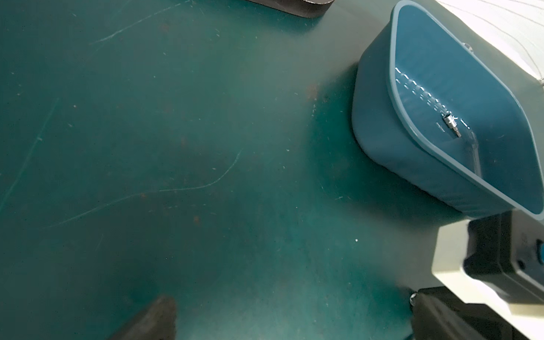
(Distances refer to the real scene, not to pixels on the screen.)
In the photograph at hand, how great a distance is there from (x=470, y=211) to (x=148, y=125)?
31.5 centimetres

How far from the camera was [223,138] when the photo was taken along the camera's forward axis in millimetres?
182

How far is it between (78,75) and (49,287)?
0.354 ft

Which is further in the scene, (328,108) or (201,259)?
(328,108)

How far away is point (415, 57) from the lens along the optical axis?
274mm

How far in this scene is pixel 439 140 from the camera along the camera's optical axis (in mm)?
289

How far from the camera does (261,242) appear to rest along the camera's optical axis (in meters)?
0.171

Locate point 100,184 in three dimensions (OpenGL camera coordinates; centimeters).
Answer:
(-9.2, -0.7, -14.5)

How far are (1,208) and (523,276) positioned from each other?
0.252 meters

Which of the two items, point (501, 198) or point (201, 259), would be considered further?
point (501, 198)

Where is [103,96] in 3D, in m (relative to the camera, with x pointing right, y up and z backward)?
(-0.099, 0.041, -0.159)

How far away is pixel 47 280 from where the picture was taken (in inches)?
4.98

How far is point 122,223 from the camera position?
0.144m

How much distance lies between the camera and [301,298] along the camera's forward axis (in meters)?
0.171

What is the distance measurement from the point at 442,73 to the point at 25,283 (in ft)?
1.265

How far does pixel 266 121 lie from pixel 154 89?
0.258ft

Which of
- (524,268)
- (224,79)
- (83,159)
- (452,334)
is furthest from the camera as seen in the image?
(224,79)

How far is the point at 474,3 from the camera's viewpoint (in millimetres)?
439

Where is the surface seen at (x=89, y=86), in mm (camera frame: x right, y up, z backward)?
(-106, 46, -158)

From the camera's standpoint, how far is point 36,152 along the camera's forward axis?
139 mm

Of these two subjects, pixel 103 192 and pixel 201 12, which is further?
pixel 201 12

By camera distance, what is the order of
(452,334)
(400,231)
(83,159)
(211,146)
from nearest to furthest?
1. (452,334)
2. (83,159)
3. (211,146)
4. (400,231)

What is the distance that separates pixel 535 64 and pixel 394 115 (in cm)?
70.1
